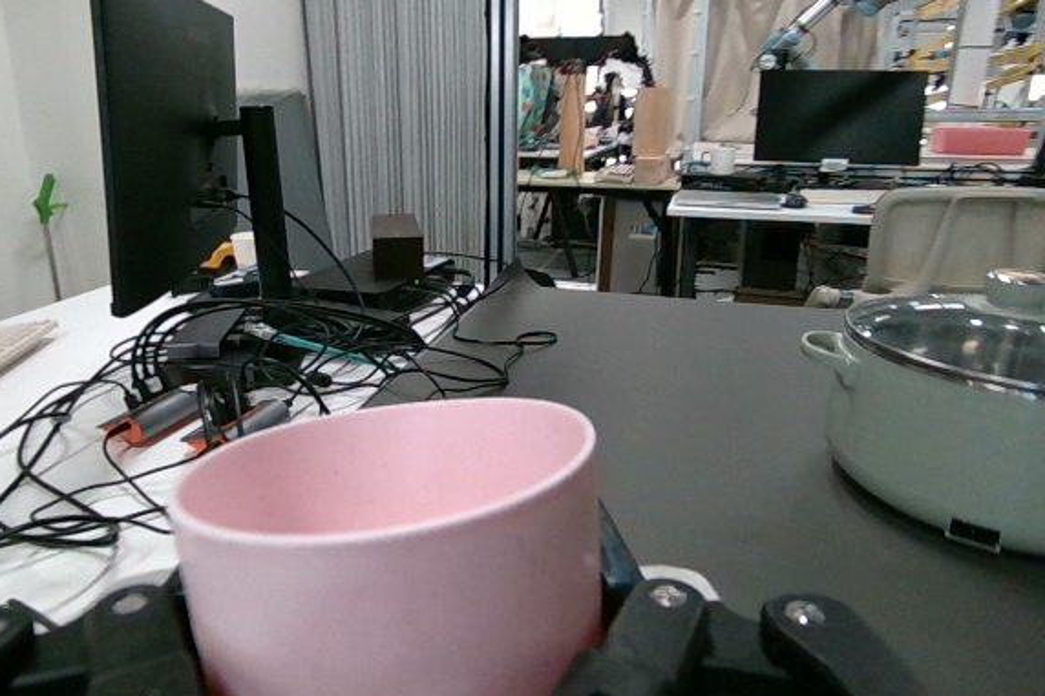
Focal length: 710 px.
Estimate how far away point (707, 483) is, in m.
0.63
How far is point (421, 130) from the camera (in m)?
2.48
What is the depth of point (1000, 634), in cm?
44.9
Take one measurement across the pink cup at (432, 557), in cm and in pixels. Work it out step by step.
Actual size ≈ 6.6 cm
Edge pixels: (179, 557), (598, 557)
Apparent size = 598 - 179 = 419 px
